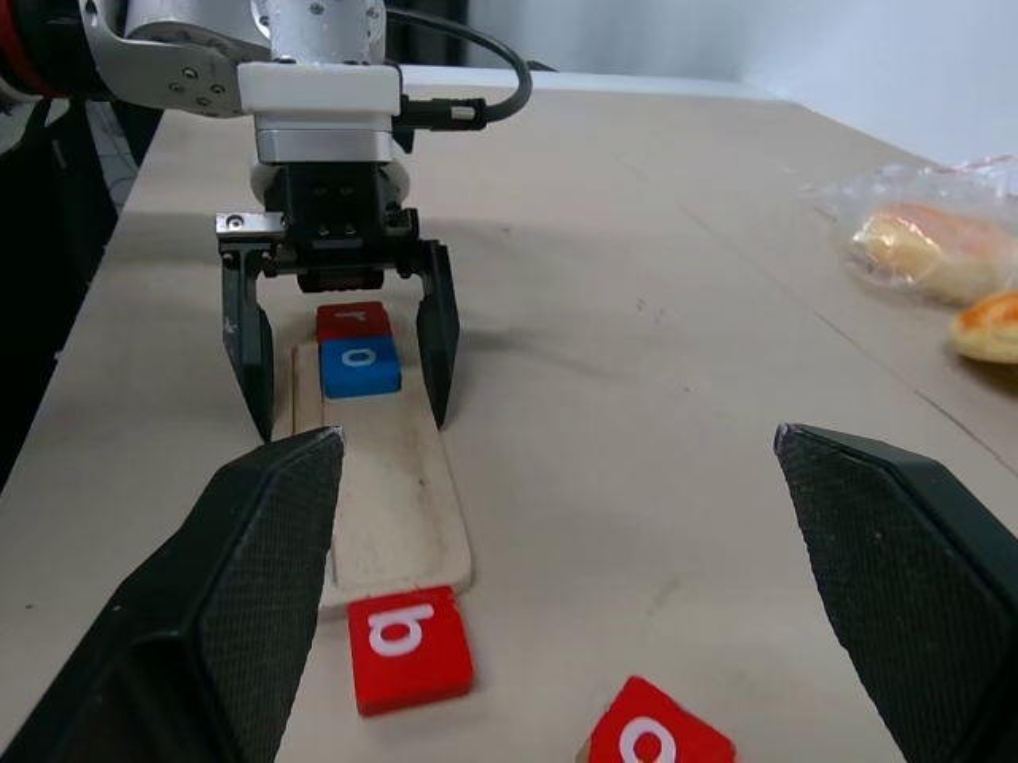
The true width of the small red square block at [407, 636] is 0.030 m.
